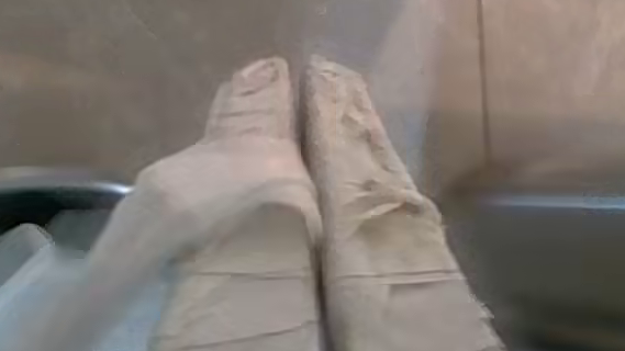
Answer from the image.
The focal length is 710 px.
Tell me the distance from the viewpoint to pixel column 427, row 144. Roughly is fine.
54 centimetres
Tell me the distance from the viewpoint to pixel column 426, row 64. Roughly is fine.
55 centimetres
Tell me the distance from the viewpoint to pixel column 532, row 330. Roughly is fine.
39 centimetres
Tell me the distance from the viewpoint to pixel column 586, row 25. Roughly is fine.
59 centimetres
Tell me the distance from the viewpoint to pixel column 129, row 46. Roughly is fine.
48 centimetres
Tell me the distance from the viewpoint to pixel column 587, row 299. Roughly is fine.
35 centimetres
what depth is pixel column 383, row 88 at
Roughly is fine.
53 centimetres
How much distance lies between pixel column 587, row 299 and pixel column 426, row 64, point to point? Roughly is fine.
24 centimetres
